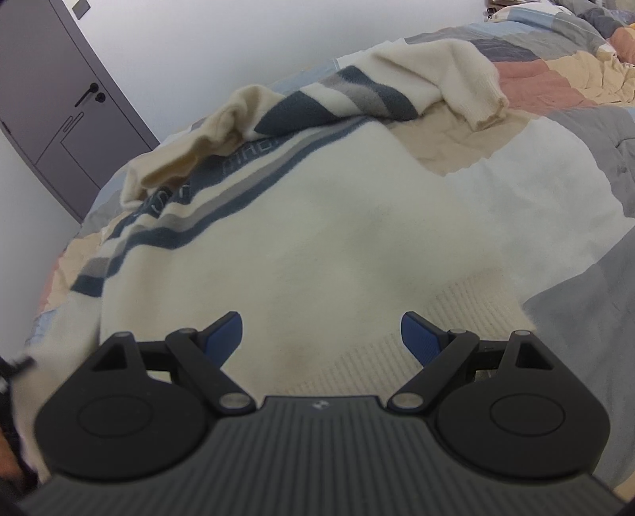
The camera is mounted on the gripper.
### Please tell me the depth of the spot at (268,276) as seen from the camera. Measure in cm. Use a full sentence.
Along the camera's viewing axis, the spot at (268,276) is 24.3 cm out.

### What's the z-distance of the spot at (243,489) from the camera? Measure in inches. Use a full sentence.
In this image, the depth of the spot at (243,489) is roughly 1.3 in.

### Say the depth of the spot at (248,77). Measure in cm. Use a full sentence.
The spot at (248,77) lies at roughly 103.4 cm from the camera.

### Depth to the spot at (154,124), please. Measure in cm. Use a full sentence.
The distance from the camera to the spot at (154,124) is 112.3 cm.

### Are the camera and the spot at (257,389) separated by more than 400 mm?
No

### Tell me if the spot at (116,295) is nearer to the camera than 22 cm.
No

